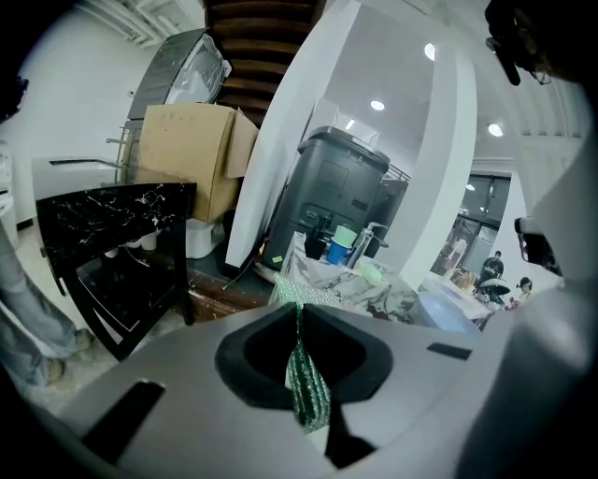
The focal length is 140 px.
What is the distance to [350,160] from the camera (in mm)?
701

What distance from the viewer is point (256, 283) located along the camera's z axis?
2.756 ft

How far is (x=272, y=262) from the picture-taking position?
862mm

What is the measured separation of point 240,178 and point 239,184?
0.037 metres

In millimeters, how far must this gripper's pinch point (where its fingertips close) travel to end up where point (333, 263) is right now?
361

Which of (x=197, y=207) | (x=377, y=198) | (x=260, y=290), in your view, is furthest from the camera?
(x=377, y=198)

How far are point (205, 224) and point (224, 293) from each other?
0.458 metres

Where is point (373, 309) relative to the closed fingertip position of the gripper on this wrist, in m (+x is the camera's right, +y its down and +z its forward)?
(0.282, 0.231, 0.362)

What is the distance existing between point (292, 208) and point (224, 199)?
0.364 m

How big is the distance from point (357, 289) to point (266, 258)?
1.901ft

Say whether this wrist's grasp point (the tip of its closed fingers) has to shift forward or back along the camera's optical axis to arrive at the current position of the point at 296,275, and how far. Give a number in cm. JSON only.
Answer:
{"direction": "forward", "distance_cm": 13.7}

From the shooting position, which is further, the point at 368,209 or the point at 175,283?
the point at 368,209

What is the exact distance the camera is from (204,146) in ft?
1.334

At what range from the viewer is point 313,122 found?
4.801 ft

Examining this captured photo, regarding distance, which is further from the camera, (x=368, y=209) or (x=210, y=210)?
(x=368, y=209)

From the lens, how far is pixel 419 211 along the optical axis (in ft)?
1.838

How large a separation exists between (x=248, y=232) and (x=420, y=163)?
1051 mm

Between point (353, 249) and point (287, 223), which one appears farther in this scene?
point (287, 223)

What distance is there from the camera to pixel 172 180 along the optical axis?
14.29 inches

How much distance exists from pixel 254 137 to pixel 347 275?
72.0 cm

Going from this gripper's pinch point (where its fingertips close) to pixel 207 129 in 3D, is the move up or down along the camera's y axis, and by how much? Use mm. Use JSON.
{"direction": "up", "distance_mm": 432}

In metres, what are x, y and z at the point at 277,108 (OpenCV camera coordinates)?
(-0.100, -0.605, 0.537)

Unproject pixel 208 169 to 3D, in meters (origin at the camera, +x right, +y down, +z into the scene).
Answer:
(-0.331, -0.245, 0.446)

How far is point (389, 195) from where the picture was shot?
3.190ft

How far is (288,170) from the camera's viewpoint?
4.441 ft

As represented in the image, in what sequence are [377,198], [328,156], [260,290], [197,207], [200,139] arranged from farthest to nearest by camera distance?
[377,198]
[260,290]
[328,156]
[197,207]
[200,139]

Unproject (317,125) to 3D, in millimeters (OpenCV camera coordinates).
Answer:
(238, -1359, 1482)
